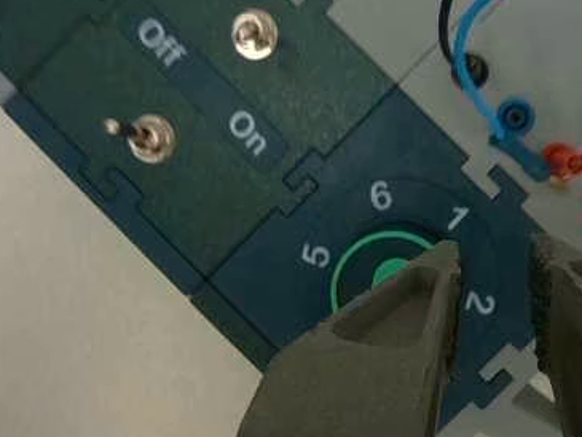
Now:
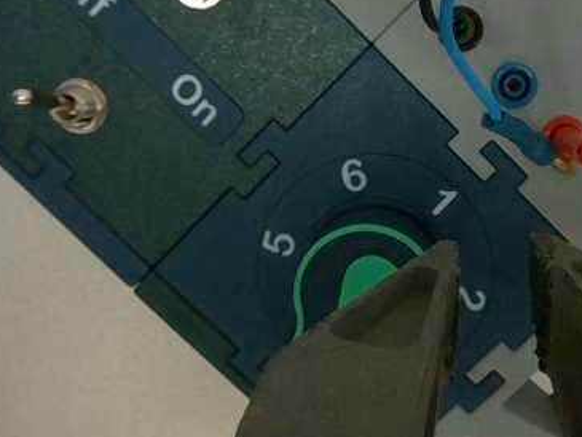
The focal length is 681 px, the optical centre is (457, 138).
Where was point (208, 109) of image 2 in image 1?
[258, 140]
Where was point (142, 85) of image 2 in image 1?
[204, 121]
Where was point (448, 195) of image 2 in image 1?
[461, 212]
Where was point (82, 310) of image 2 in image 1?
[127, 341]
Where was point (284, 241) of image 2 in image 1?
[320, 253]
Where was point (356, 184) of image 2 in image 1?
[382, 203]
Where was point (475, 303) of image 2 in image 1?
[486, 308]
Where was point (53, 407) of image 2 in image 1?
[94, 435]
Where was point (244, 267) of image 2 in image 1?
[285, 276]
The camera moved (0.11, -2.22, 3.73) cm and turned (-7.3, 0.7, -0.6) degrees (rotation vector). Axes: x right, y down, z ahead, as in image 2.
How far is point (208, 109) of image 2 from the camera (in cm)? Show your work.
Same point in image 1: (258, 140)
Lens distortion: small
Without the rotation = (258, 140) rotated by (7.3, -0.7, 0.6) degrees = (248, 50)
Parallax in y = 50 - 109 = -59 px
Pixels from centre = 50 - 138 = -88 px
Depth = (focal length * move down - pixels from centre * move ahead) / parallax = (681 * (-2.22) - (-88) * 3.73) / (-59) = (-1511.82 - (-328.24)) / (-59) = -1183.58 / (-59) = 20.1 cm
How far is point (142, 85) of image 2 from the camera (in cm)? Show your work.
Same point in image 1: (204, 121)
Lens distortion: small
Without the rotation = (204, 121) rotated by (7.3, -0.7, 0.6) degrees = (192, 30)
Parallax in y = 30 - 85 = -55 px
Pixels from centre = 30 - 138 = -108 px
Depth = (focal length * move down - pixels from centre * move ahead) / parallax = (681 * (-2.22) - (-108) * 3.73) / (-55) = (-1511.82 - (-402.84)) / (-55) = -1108.98 / (-55) = 20.2 cm
